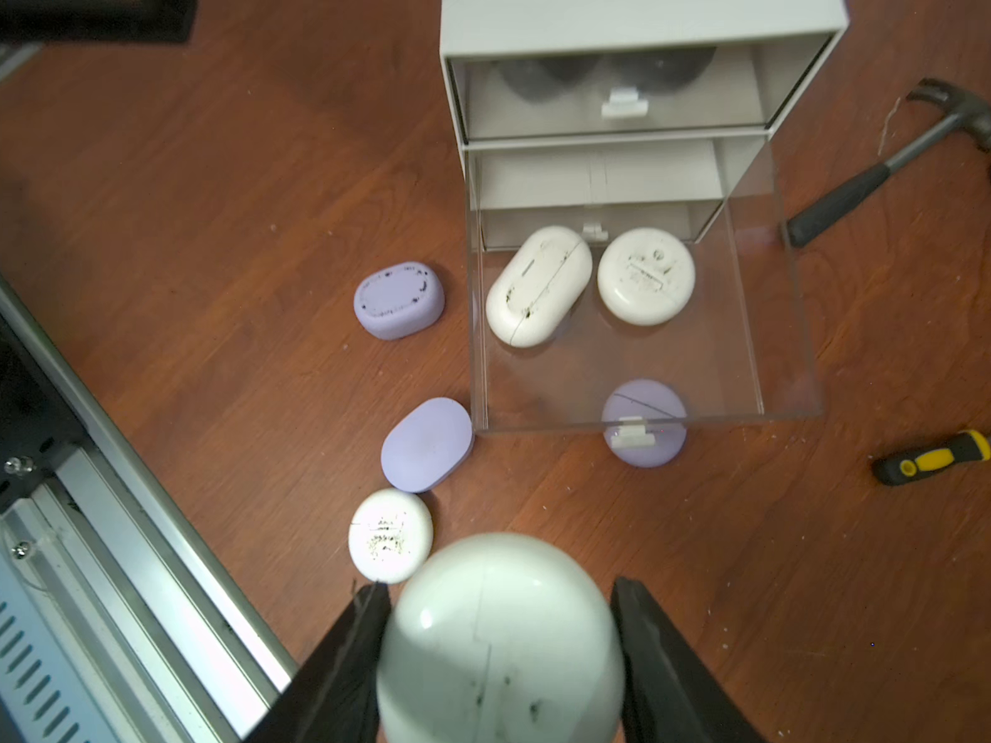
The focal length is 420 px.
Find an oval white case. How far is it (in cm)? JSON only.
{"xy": [538, 288], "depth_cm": 21.1}
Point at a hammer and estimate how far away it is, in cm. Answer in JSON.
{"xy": [968, 113], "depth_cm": 29.3}
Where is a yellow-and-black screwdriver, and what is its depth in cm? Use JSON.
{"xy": [909, 465], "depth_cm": 23.8}
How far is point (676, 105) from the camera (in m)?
0.191
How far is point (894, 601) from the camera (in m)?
0.236
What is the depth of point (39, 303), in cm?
29.9
